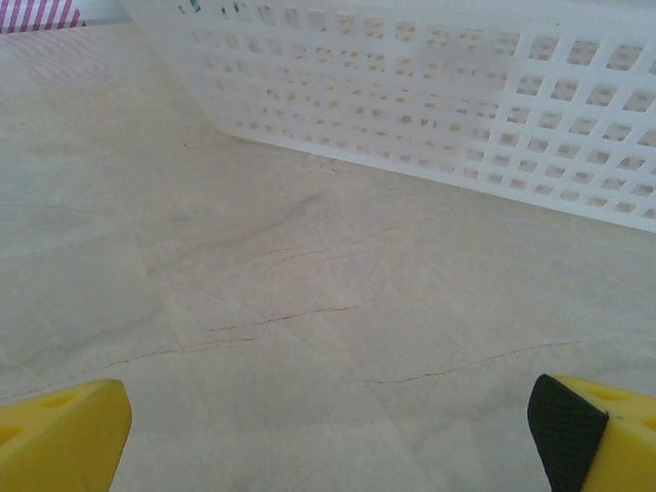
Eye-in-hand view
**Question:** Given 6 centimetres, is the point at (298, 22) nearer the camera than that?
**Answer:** No

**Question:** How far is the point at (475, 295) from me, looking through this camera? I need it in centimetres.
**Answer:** 17.0 centimetres.

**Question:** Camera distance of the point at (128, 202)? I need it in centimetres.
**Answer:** 22.1 centimetres.

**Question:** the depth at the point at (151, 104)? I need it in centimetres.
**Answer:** The depth is 28.1 centimetres.

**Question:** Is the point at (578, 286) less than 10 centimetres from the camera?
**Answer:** No

